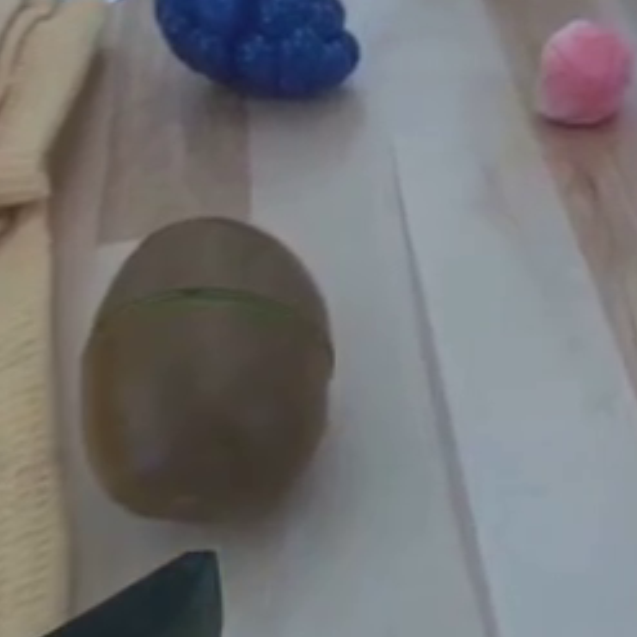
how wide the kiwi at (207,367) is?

4.8 cm

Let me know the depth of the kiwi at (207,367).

15.5 cm

